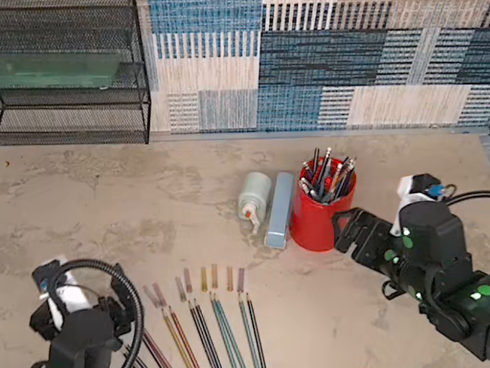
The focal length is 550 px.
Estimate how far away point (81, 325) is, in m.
0.613
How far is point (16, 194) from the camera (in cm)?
113.8
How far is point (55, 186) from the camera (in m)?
1.162
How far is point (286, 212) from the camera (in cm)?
102.7
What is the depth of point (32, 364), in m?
0.621
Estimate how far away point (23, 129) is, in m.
1.250
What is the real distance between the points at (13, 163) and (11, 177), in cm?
3.4
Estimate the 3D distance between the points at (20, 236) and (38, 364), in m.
0.498
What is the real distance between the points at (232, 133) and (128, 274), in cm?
43.1
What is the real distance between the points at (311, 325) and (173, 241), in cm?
30.5
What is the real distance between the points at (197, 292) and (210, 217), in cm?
17.6
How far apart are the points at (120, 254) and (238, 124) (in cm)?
41.5
